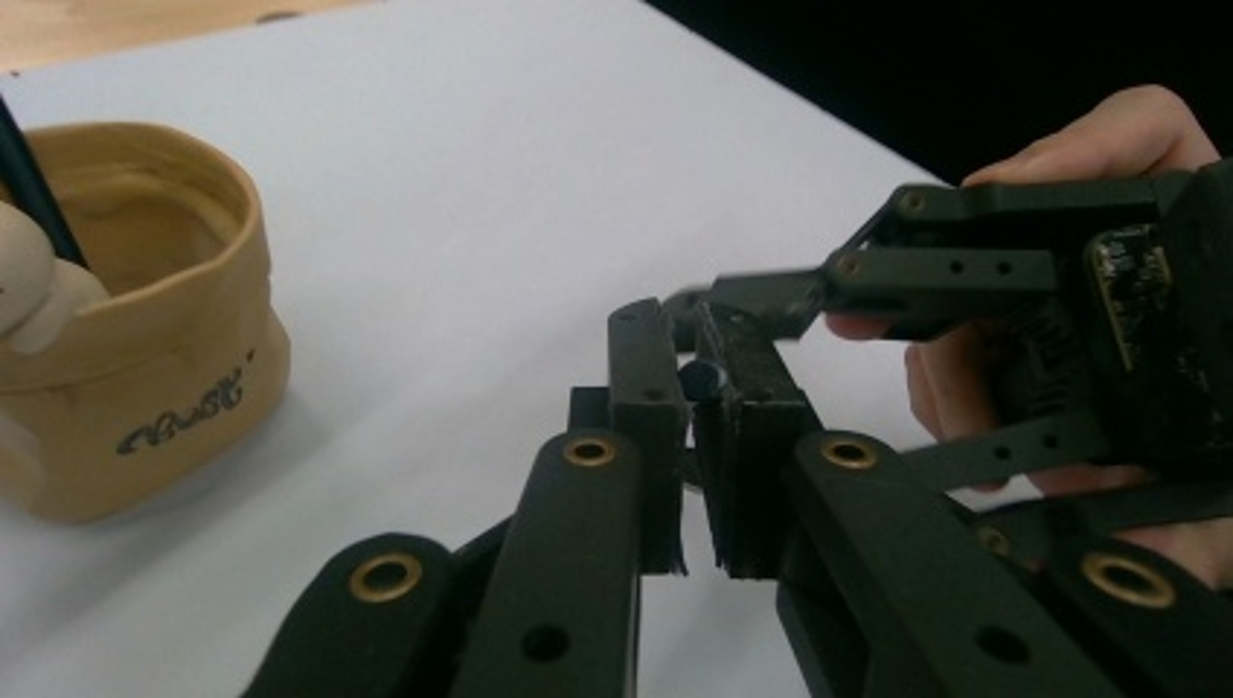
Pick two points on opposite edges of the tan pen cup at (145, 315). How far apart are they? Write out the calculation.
True span ~ 10.2 cm
Opposite edges: (145, 123), (145, 498)
Span in pixels = 498 - 123 = 375 px
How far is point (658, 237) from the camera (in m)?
0.328
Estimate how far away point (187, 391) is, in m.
0.162
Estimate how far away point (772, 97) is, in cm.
46.7
